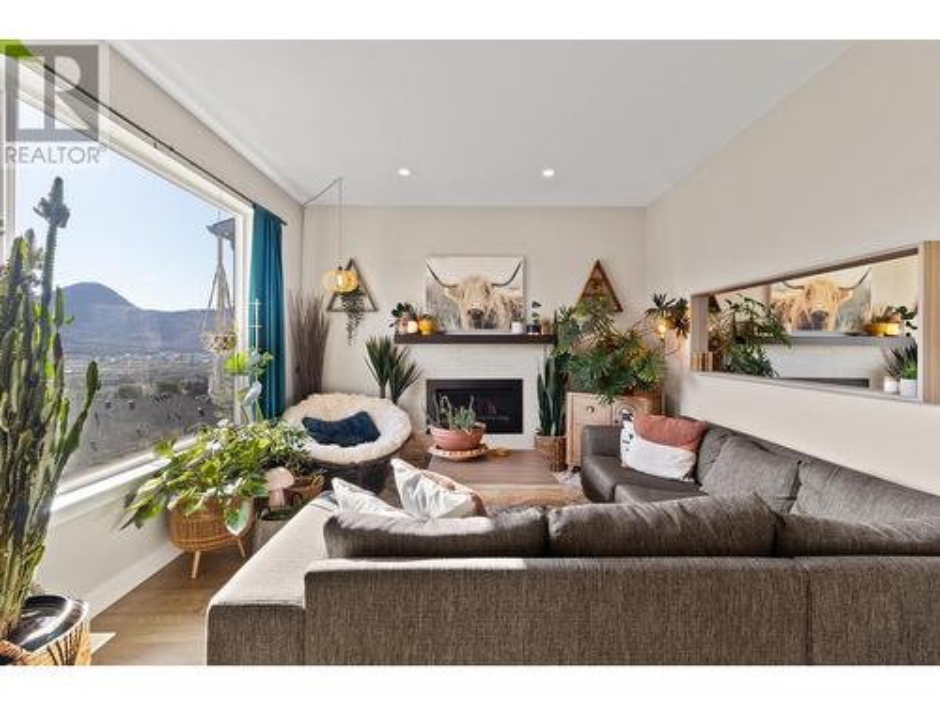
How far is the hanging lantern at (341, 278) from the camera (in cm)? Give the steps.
Opposite edges: (323, 280), (359, 280)
True span ~ 33.6 cm
Span in the image = 359 - 323 = 36 px
Focal length ~ 430 px
Depth = focal length * true span / span in the image = 430 * 33.6 / 36 = 401.3 cm
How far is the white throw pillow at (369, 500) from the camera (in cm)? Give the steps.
Opposite edges: (331, 485), (409, 516)
True span ~ 31.0 cm
Span in the image = sqrt((409 - 331)**2 + (516 - 485)**2) = 84 px
Depth = focal length * true span / span in the image = 430 * 31.0 / 84 = 158.7 cm
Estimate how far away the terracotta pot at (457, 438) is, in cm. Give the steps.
Opposite edges: (431, 438), (485, 433)
True span ~ 37.5 cm
Span in the image = sqrt((485 - 431)**2 + (438 - 433)**2) = 54 px
Depth = focal length * true span / span in the image = 430 * 37.5 / 54 = 298.6 cm
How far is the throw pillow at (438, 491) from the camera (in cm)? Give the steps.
Opposite edges: (393, 479), (485, 514)
True span ~ 36.7 cm
Span in the image = sqrt((485 - 393)**2 + (514 - 479)**2) = 98 px
Depth = focal length * true span / span in the image = 430 * 36.7 / 98 = 161.0 cm
